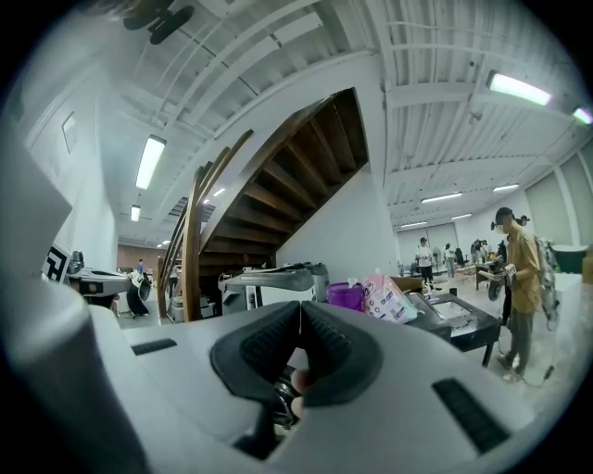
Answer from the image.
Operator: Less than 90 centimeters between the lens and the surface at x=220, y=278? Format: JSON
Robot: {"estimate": false}
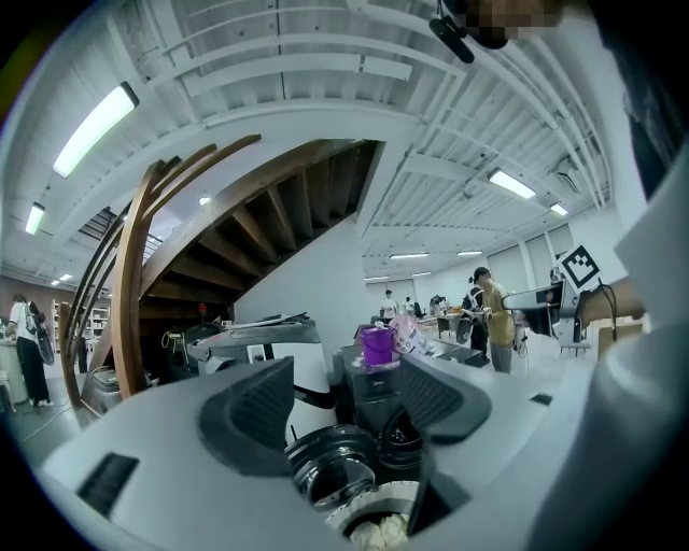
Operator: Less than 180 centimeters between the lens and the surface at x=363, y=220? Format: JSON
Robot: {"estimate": false}
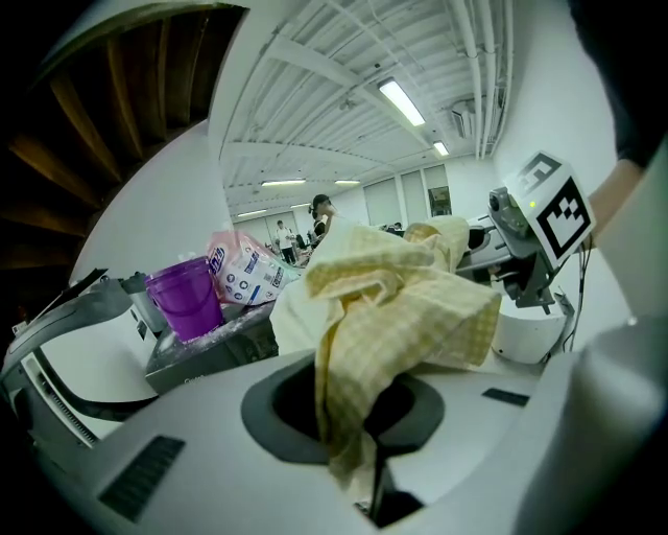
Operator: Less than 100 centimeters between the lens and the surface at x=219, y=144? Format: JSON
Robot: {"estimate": false}
